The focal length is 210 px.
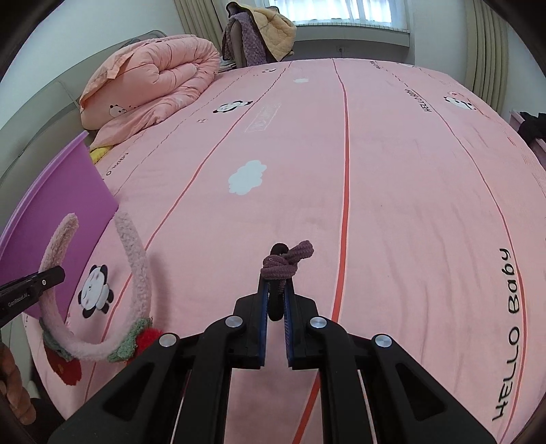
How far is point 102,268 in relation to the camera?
0.830ft

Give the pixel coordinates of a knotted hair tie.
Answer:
[285,265]

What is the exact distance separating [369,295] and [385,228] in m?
0.08

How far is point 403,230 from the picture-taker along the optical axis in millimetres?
194

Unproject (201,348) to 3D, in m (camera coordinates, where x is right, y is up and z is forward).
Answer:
(-0.025, -0.039, 0.061)

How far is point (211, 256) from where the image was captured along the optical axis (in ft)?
0.74

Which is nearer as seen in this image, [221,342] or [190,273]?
[221,342]

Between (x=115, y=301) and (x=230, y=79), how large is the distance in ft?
3.90

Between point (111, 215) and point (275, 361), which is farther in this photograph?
point (111, 215)

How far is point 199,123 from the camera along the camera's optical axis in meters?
0.53

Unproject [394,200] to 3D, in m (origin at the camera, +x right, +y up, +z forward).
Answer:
(0.144, 0.039, 0.220)

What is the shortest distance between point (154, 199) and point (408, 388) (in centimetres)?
40.3

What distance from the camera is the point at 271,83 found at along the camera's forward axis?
2.149ft

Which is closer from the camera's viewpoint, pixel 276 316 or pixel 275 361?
pixel 276 316

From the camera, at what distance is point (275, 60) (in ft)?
3.87

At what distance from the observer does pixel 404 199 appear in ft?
0.71

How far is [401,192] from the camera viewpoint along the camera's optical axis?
0.23 metres

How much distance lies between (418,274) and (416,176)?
5.98 inches
